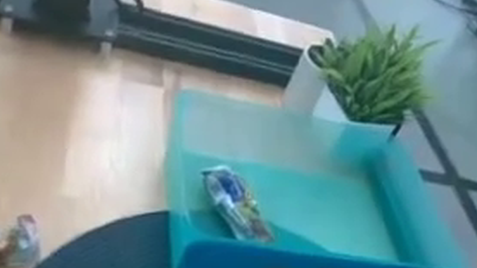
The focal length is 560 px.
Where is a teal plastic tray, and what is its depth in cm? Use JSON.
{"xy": [330, 175], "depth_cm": 64.9}
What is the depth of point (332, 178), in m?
0.648
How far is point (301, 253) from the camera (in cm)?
43.9
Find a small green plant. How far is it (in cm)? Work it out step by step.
Location: (368, 64)
Edge pixels: (324, 75), (420, 75)
Apparent span = 420 - 324 = 96 px
True span ~ 10.2 cm
Distance from the camera = focal length * true span / apparent span = 560 * 10.2 / 96 = 59.5 cm
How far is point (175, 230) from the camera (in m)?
0.467
